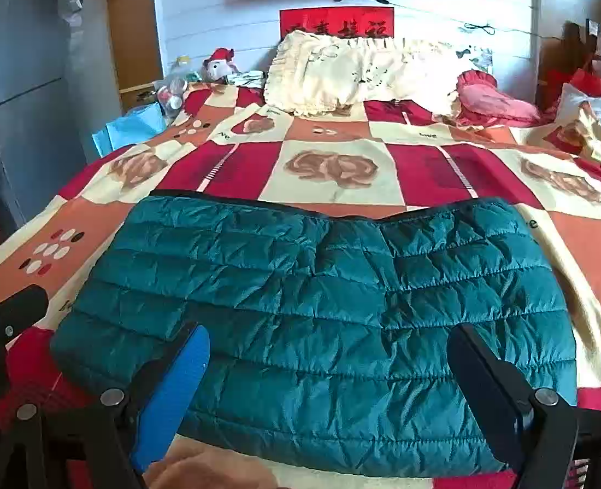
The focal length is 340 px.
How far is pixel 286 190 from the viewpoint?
1.987ft

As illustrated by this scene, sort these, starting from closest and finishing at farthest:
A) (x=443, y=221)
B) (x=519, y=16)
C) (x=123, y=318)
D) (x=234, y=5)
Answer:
1. (x=123, y=318)
2. (x=443, y=221)
3. (x=519, y=16)
4. (x=234, y=5)

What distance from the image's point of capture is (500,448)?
0.206 feet

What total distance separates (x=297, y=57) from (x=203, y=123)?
43.7 centimetres

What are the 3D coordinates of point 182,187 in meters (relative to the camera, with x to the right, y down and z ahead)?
(-0.247, -0.116, 0.666)

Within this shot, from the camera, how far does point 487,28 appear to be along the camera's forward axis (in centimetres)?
100.6

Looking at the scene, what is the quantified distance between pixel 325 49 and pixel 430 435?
1.316m

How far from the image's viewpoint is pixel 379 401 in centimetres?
19.8

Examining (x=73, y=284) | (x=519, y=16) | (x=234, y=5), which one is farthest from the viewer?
(x=234, y=5)

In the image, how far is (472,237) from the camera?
0.289m

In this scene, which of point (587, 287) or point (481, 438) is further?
point (587, 287)

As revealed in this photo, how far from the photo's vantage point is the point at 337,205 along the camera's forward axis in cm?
54.9

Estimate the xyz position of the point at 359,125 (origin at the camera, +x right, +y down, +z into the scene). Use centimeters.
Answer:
(19.0, -39.1, 105.1)

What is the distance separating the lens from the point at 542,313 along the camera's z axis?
215 mm

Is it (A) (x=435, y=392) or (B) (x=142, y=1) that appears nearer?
(A) (x=435, y=392)

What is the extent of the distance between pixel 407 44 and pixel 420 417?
54.80 inches

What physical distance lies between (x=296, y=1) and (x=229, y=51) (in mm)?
374

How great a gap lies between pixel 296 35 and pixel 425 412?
1.375 metres

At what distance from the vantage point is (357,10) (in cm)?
113.5

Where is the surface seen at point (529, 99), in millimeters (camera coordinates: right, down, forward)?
(983, -628, 1119)

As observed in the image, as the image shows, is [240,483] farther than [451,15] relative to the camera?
No

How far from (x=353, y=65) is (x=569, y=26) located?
99.0 cm

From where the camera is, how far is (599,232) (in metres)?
0.415
